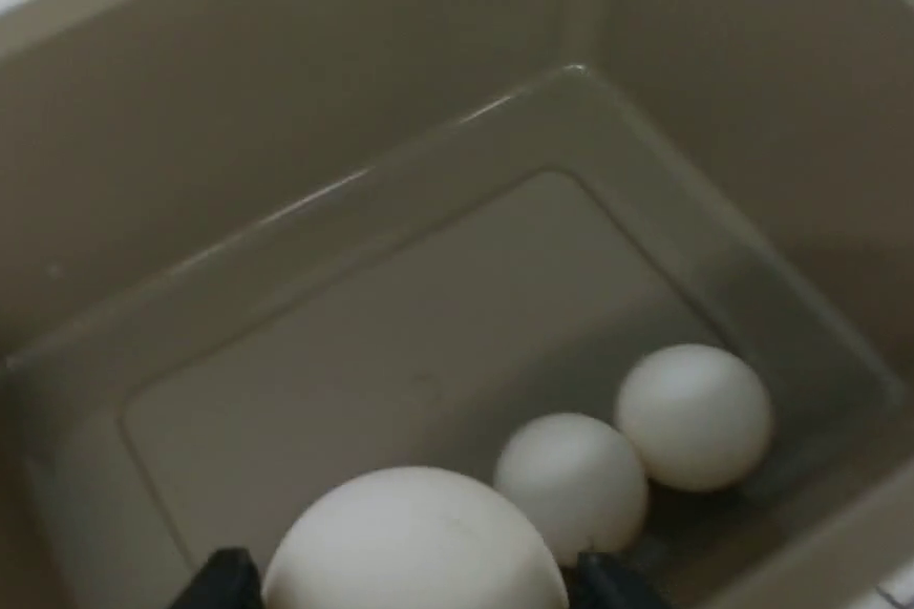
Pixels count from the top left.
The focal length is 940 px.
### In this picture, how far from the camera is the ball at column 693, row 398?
Roughly 248 millimetres

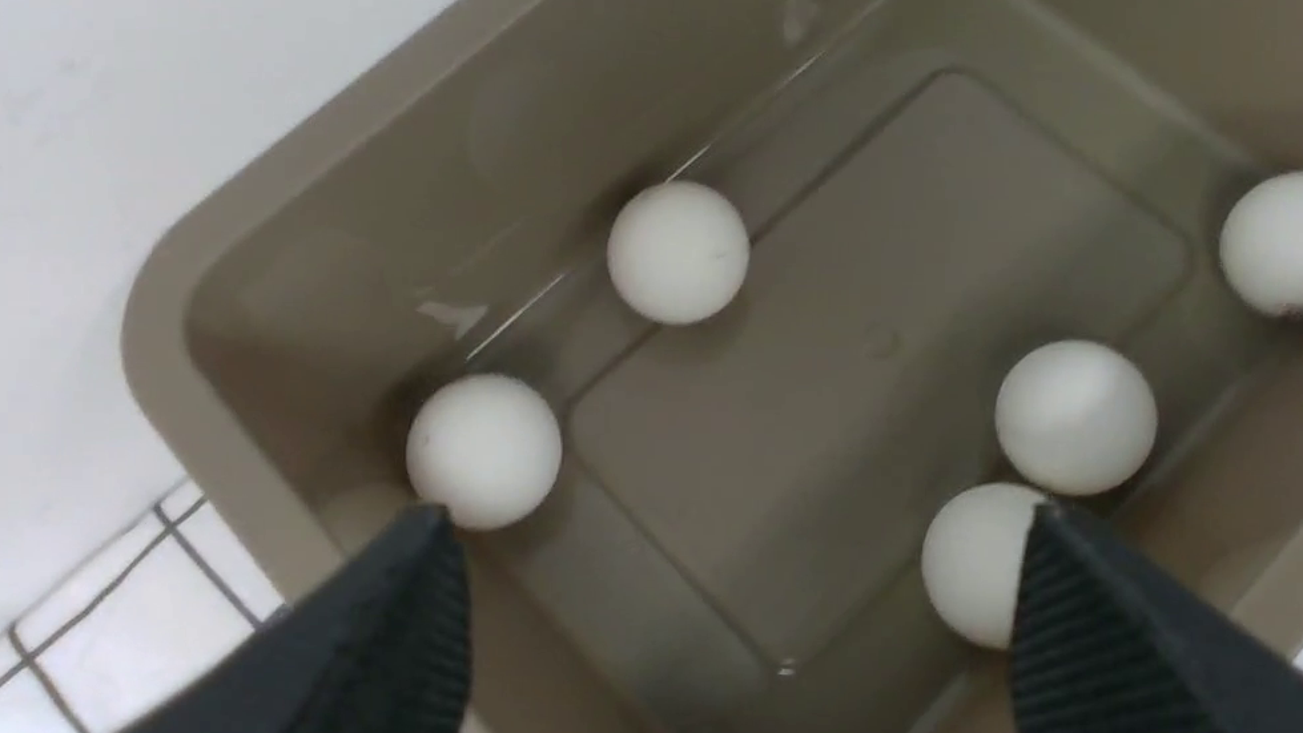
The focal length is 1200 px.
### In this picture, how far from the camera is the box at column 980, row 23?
Roughly 388 millimetres

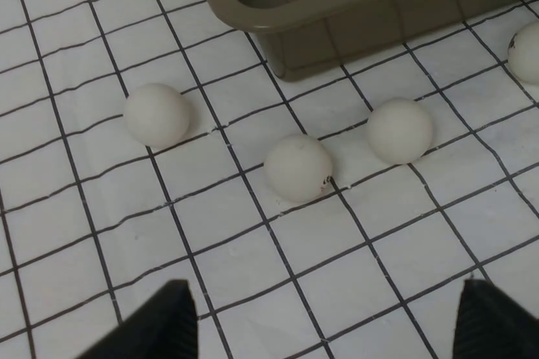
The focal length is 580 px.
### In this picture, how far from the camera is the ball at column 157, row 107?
Roughly 360 millimetres

